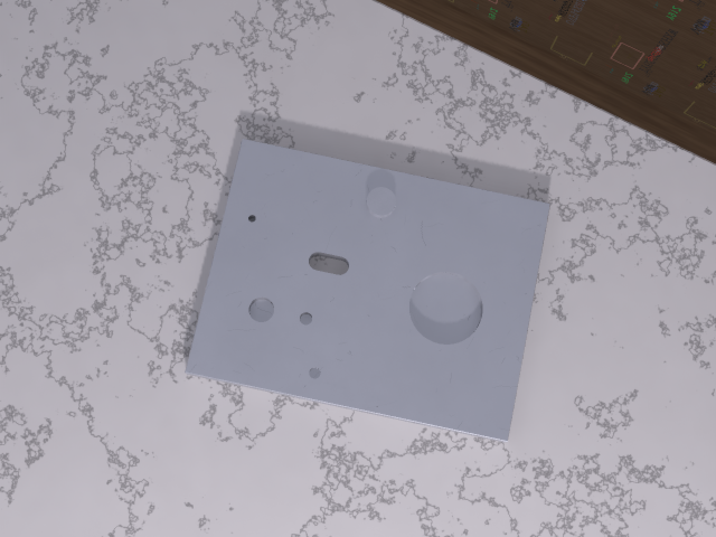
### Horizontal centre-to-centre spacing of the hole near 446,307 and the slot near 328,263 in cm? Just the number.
7.9

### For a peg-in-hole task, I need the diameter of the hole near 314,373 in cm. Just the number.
0.7

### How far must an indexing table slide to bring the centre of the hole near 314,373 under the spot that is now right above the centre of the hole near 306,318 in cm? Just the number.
3.4

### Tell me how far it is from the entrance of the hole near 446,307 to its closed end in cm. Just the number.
0.8

